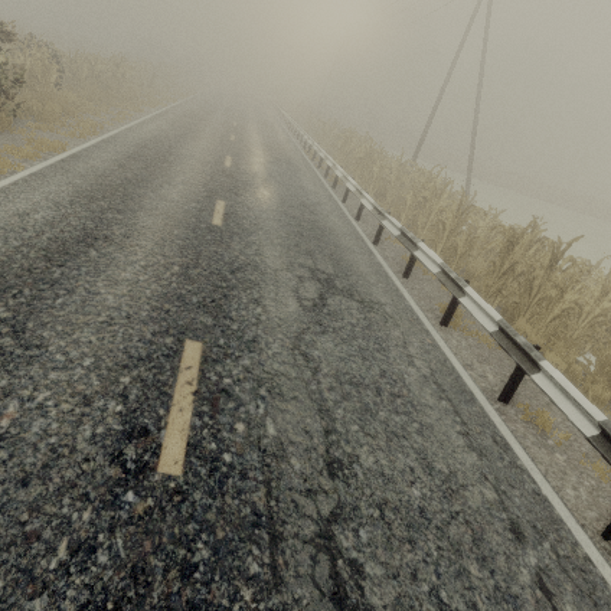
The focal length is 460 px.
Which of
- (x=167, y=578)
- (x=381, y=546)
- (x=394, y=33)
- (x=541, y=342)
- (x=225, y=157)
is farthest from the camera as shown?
(x=394, y=33)

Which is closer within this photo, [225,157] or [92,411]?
[92,411]

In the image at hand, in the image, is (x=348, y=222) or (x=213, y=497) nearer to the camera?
(x=213, y=497)

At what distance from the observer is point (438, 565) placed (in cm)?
343

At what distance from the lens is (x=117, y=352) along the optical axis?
4.30 m

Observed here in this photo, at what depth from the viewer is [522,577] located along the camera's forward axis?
3.63m

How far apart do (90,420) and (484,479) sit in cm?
355

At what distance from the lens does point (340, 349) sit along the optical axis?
18.9ft

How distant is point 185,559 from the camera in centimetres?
281

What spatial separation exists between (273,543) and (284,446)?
0.91 meters

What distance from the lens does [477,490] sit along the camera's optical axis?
14.2 feet

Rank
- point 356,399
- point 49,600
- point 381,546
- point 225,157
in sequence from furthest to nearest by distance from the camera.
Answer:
1. point 225,157
2. point 356,399
3. point 381,546
4. point 49,600

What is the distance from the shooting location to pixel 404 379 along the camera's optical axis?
18.6 feet

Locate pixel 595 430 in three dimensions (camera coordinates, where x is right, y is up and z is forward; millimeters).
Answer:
(2806, -1191, 4721)

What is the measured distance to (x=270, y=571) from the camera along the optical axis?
9.62ft

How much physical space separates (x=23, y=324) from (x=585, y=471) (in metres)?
6.23

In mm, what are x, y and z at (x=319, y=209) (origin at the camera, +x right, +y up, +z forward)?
(342, 2627, 12372)

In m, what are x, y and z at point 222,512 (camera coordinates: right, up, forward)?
(-0.57, -1.38, 3.18)

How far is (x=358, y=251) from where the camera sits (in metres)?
10.0

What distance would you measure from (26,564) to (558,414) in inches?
254

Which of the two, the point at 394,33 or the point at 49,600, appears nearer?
the point at 49,600

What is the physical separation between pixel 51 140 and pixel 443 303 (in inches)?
409
